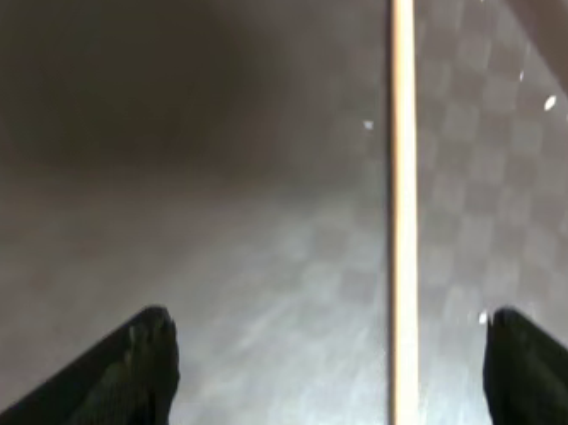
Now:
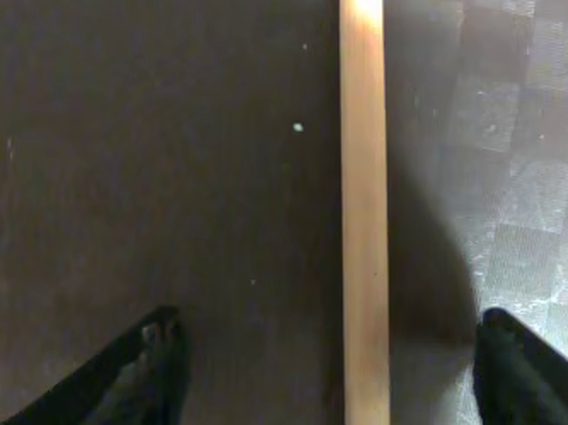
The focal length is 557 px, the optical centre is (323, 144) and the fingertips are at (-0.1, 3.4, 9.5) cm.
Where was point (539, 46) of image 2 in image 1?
[489, 88]
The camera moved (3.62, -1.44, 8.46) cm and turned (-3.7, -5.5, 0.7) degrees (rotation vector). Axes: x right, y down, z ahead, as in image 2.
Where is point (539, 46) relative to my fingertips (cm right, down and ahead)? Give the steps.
In image 1: (489, 88)
Lens distortion: small, but there's too little parallax to triangulate reliably
Depth by eye: about 9.9 cm
Right of the camera = (x - centre x) * depth / focal length = (539 - 323) * 9.9 / 557 = 3.8 cm
Down from the camera = (y - centre y) * depth / focal length = (46 - 144) * 9.9 / 557 = -1.7 cm
From the fingertips = (right, down, depth) - fingertips = (3.8, -1.7, 9.9) - (-0.1, 3.4, 9.5) = (3.9, -5.1, 0.4) cm
Would closing now pinch that exact spot? no
